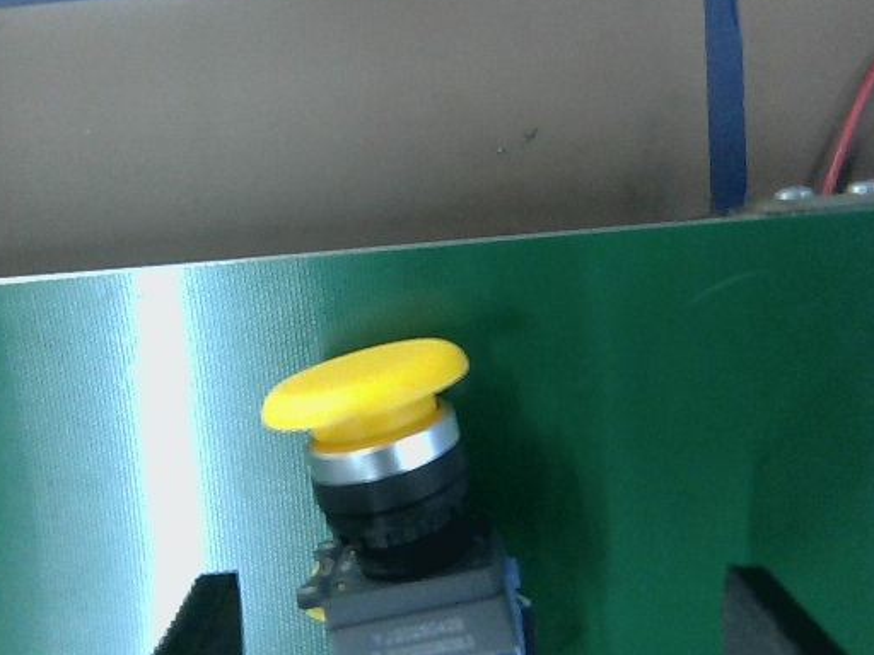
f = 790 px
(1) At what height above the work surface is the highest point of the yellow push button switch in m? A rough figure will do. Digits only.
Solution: 0.09
